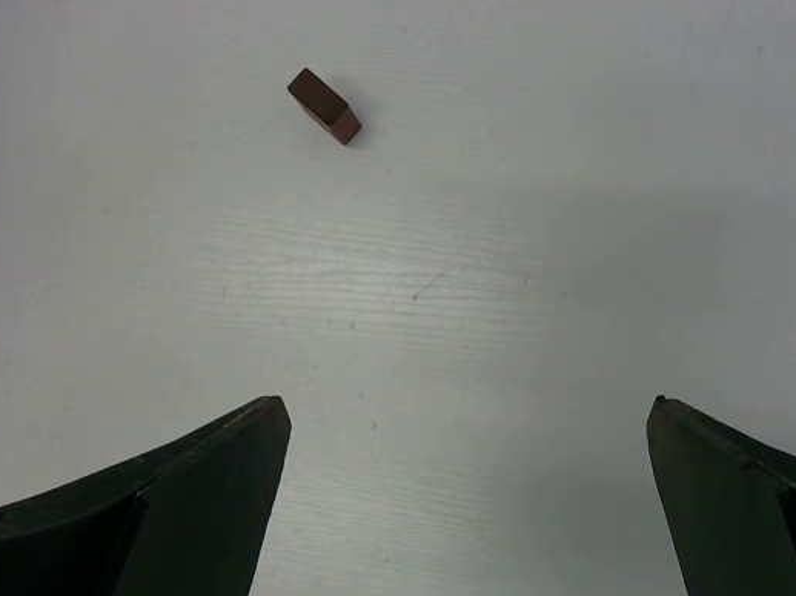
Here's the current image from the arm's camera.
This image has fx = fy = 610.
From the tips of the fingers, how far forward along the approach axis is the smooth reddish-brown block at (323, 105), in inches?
Still 7in.

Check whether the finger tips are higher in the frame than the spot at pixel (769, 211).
No.

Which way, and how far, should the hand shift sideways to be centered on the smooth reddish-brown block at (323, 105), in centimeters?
About 7cm to the left, I think.

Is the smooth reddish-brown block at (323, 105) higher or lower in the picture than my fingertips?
In the picture, the smooth reddish-brown block at (323, 105) appears higher than the fingertips.

